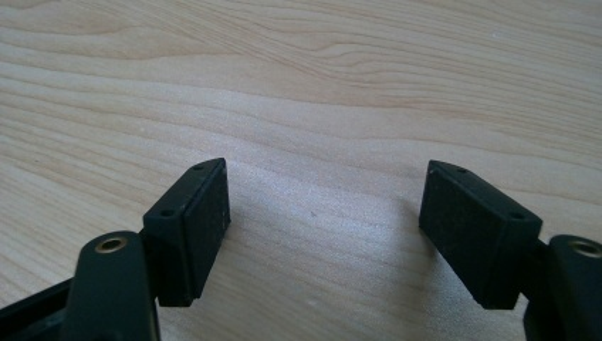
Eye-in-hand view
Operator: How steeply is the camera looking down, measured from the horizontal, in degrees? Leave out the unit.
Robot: 62
